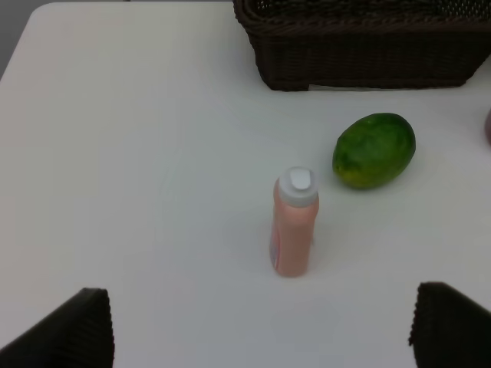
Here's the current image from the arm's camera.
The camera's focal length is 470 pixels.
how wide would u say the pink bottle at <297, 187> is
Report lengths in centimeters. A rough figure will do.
3cm.
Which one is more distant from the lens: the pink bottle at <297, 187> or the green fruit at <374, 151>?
The green fruit.
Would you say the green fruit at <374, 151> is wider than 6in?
No.
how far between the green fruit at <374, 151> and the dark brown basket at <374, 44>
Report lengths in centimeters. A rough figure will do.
13cm.
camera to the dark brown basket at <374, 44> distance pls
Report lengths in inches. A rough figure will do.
19in.
